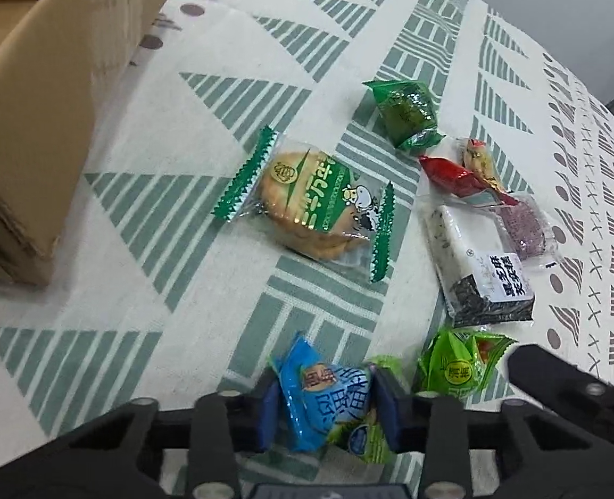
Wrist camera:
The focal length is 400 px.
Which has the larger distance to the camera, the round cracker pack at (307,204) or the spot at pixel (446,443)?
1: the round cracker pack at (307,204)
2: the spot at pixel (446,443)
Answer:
1
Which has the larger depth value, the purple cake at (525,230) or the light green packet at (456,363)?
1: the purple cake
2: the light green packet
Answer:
1
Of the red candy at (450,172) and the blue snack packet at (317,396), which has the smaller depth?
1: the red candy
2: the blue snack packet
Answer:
2
